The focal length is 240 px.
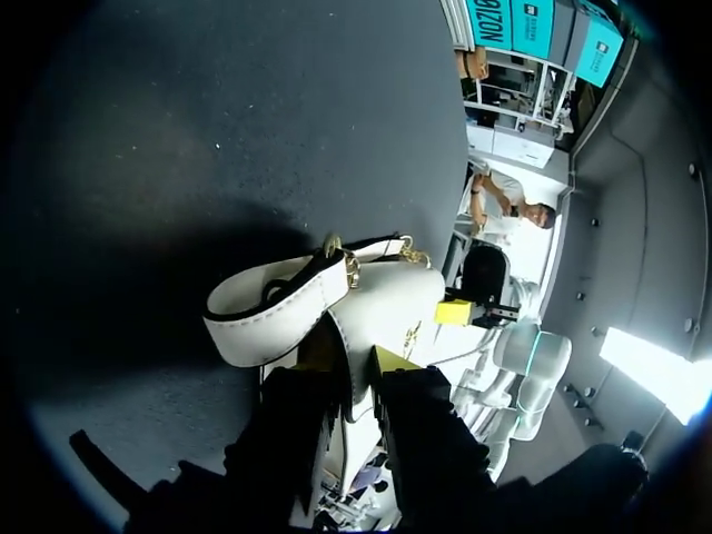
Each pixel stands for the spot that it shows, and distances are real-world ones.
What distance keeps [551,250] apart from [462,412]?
14.686 ft

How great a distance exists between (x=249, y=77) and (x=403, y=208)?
19.3cm

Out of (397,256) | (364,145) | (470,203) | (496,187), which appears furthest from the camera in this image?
(470,203)

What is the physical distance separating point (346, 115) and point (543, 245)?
5.675 meters

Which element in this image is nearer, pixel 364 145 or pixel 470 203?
pixel 364 145

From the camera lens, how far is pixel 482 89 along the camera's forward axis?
2.301m

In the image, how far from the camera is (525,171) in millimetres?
3724

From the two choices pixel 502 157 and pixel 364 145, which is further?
pixel 502 157

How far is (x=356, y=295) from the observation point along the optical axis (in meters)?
0.119

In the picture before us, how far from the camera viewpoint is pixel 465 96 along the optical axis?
8.829 ft

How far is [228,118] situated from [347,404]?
0.122 metres

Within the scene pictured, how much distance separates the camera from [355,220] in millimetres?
155

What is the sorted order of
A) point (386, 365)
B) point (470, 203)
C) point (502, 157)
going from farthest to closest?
point (502, 157)
point (470, 203)
point (386, 365)

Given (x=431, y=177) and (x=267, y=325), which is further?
(x=431, y=177)

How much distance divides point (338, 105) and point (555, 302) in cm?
512.9

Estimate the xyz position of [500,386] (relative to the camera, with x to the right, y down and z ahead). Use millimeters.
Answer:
(788, 666, 981)

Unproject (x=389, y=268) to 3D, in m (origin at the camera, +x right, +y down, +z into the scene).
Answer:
(0.024, 0.003, 0.163)

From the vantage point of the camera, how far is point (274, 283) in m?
0.085

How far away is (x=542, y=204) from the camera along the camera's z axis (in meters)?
1.329

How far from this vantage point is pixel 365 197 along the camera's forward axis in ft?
0.519

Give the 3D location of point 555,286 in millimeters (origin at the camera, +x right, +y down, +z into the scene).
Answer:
(3938, 432, 3383)

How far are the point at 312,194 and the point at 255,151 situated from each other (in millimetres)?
40

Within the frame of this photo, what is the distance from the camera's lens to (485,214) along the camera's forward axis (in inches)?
61.08
